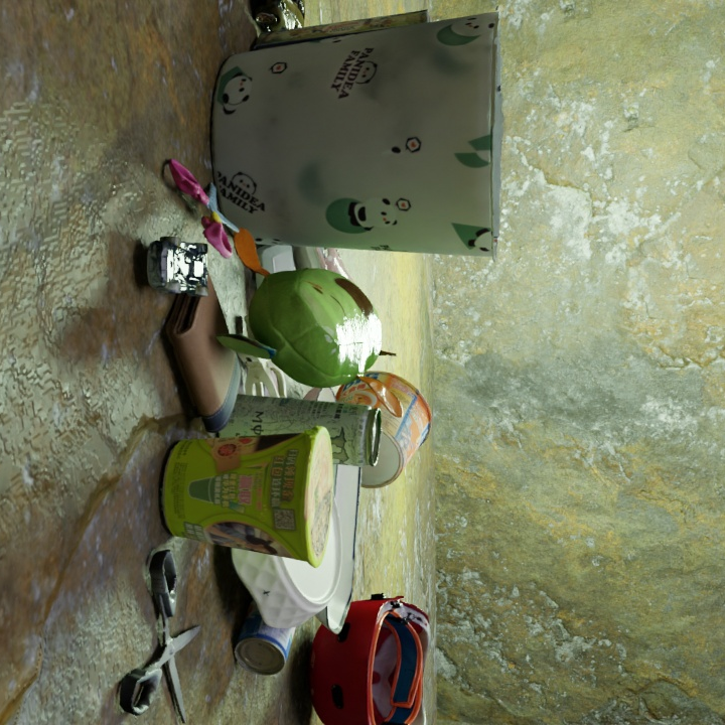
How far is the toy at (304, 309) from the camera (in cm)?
84.8
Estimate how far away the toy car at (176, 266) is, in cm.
70.8
